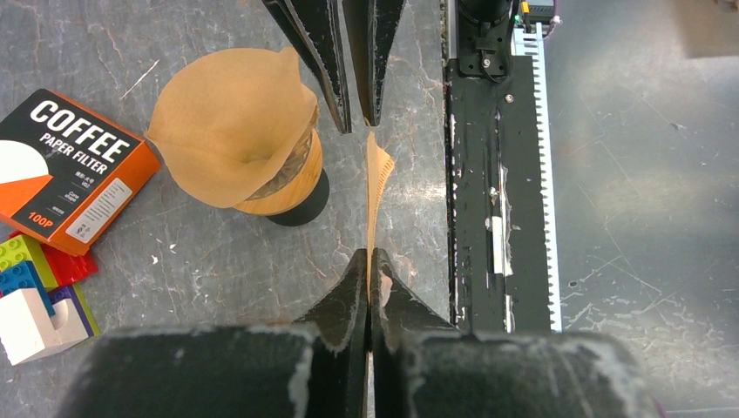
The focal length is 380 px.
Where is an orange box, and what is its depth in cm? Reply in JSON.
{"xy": [77, 165], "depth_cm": 39.0}
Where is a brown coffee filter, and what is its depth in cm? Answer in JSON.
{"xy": [234, 115], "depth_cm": 28.7}
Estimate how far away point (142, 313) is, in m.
0.434
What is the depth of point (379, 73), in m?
0.168
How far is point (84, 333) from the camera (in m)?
0.406
